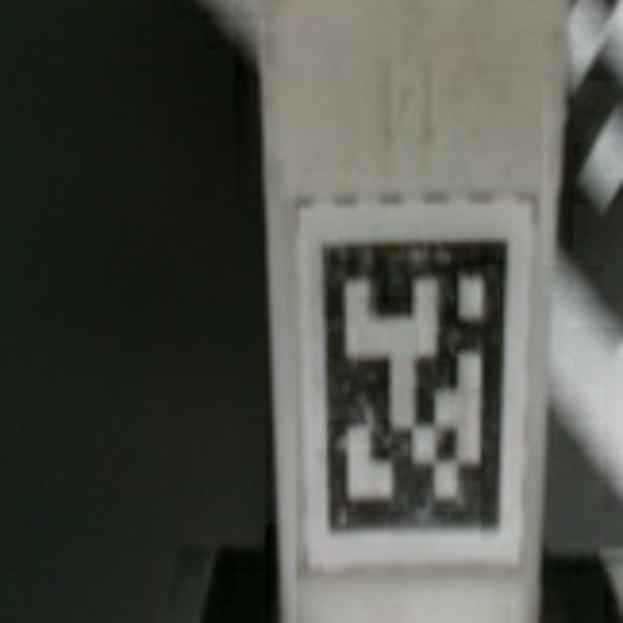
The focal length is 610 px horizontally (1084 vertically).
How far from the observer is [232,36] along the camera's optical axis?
107 millimetres

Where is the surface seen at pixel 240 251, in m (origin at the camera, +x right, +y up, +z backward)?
(-0.013, 0.006, -0.114)

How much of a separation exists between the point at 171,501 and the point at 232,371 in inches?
0.80

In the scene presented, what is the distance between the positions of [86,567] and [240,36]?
68 mm

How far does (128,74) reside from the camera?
10.9 centimetres

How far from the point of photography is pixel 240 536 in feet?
0.41

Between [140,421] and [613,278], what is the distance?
0.301 ft

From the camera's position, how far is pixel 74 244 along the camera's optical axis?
116 mm

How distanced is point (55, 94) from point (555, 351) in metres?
0.10

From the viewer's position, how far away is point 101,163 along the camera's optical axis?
0.369ft

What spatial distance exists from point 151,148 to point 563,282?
0.08 metres

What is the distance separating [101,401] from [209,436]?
0.02 m

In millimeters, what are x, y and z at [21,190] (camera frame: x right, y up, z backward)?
(-52, 12, -114)

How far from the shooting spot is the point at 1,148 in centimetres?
11.3

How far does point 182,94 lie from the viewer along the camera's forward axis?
10.9 cm

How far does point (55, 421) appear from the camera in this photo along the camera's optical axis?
0.403 ft

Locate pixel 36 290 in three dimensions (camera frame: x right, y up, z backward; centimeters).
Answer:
(-5.1, 0.2, -11.8)

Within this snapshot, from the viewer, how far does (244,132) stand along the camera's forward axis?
0.11m
